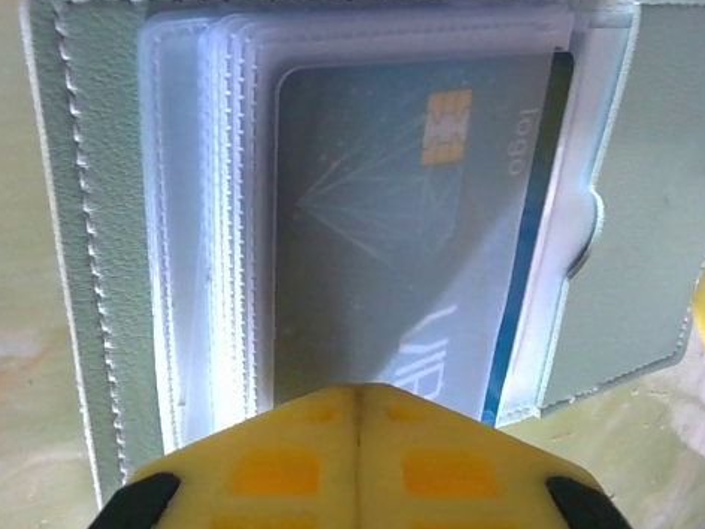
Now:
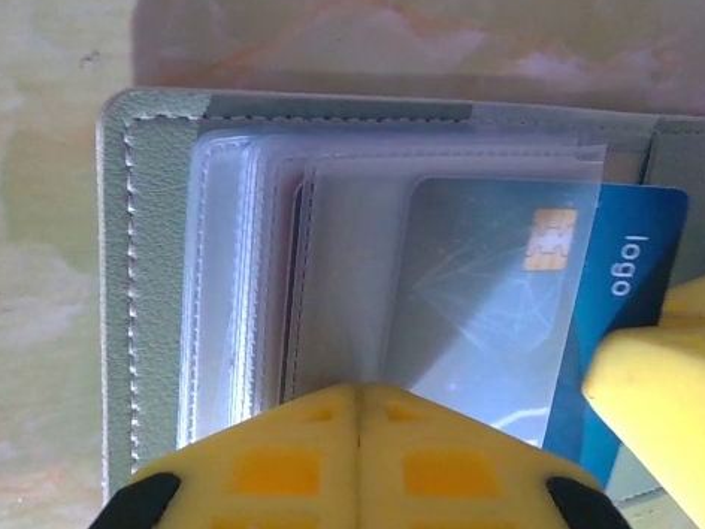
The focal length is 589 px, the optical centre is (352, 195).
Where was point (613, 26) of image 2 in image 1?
out of view
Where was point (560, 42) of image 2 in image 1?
out of view
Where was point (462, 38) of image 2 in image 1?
out of view
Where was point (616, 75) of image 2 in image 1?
out of view
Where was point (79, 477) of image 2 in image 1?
out of view
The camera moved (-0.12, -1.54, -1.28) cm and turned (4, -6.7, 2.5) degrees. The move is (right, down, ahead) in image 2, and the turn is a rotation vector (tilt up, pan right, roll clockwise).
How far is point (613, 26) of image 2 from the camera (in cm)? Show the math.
Match in image 1: out of view, so can't triangulate
Depth by eye: about 11.0 cm
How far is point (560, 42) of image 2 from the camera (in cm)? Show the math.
Match in image 1: out of view, so can't triangulate
Depth by eye: about 10.6 cm
